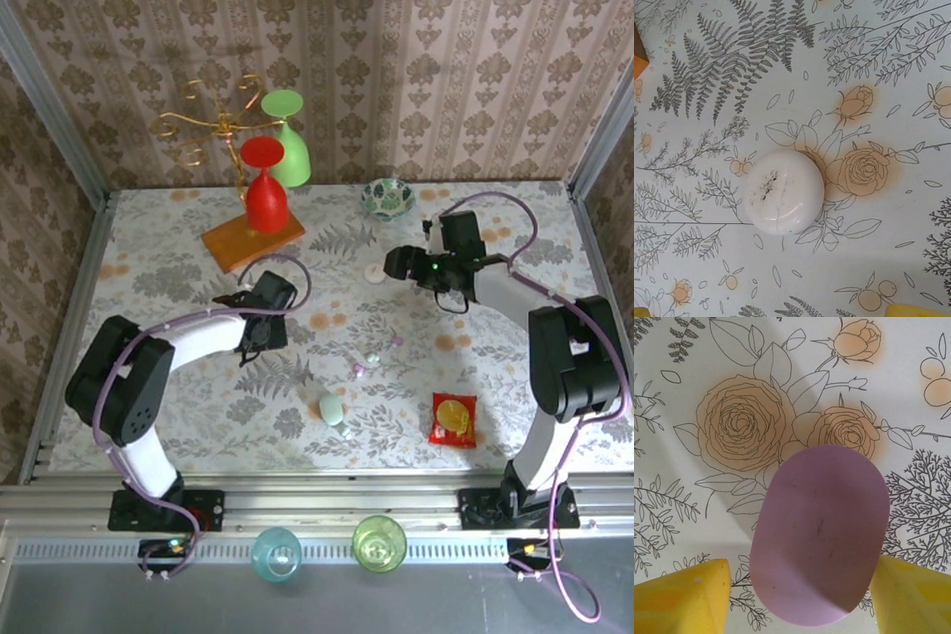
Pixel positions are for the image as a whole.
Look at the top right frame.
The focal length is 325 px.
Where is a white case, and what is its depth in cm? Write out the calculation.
Location: (783, 193)
Endpoints: (783, 149), (783, 235)
Span in the image = 235 - 149 = 86 px
Real span ~ 4.8 cm
Distance = focal length * real span / span in the image = 325 * 4.8 / 86 = 18.1 cm
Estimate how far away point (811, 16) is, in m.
0.205
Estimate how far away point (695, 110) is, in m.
0.253
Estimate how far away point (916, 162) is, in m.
0.160
